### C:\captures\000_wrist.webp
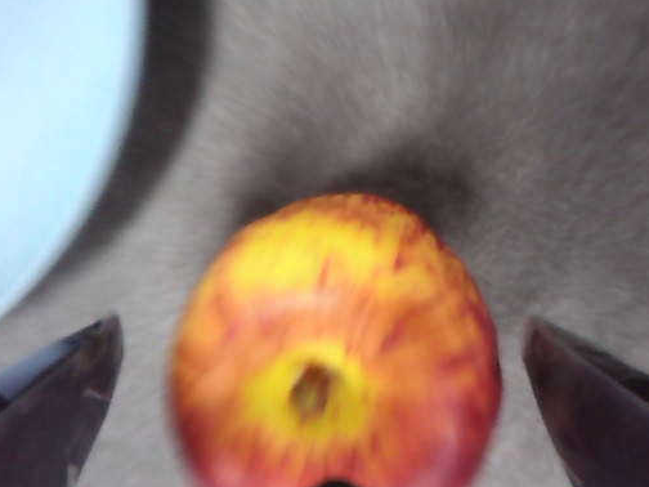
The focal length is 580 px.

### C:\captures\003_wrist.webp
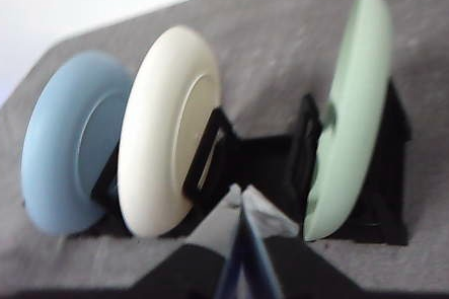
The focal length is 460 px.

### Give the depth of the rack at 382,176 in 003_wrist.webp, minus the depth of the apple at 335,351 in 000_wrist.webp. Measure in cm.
21.9 cm.

